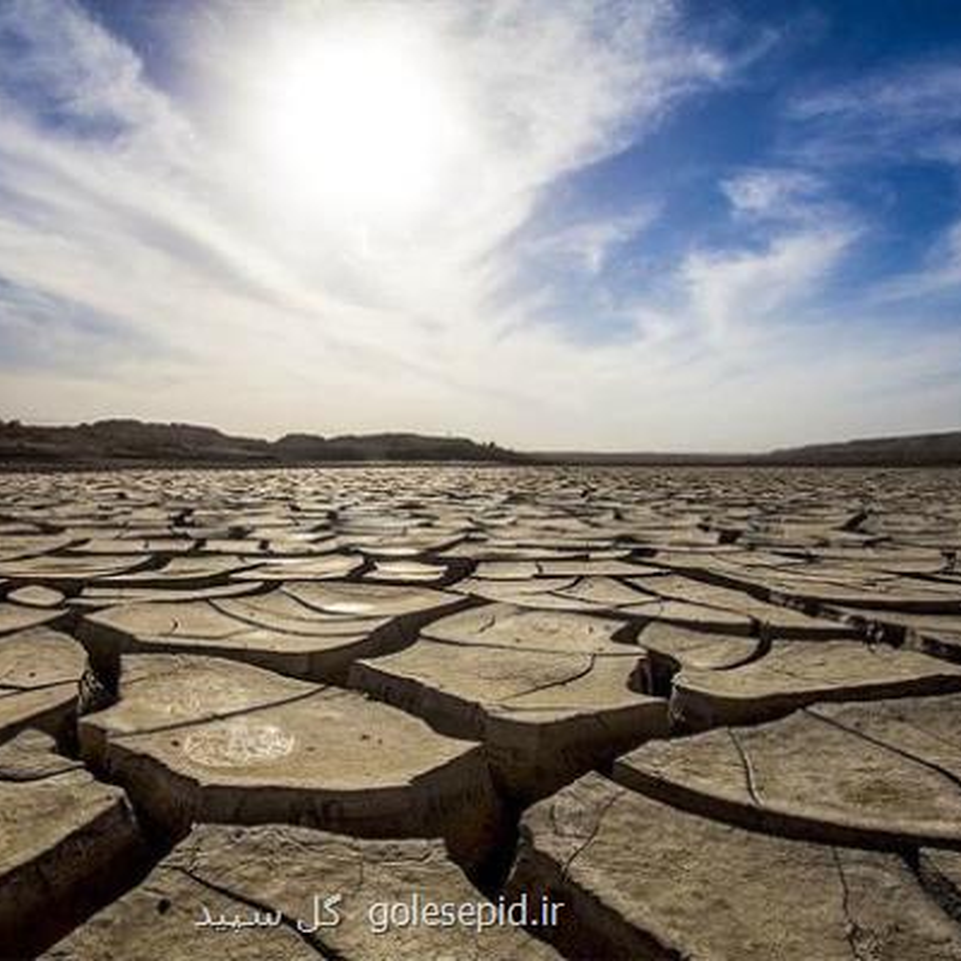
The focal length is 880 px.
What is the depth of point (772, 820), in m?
0.483
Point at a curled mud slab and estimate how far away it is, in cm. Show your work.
Location: (282, 755)
Endpoints: (90, 717), (493, 798)
Apparent size = sqrt((493 - 90)^2 + (798 - 717)^2) = 411 px
Real size: about 26.0 cm
Distance = focal length * real size / apparent size = 880 * 26.0 / 411 = 55.7 cm
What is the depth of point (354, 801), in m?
0.498
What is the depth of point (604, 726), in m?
0.610
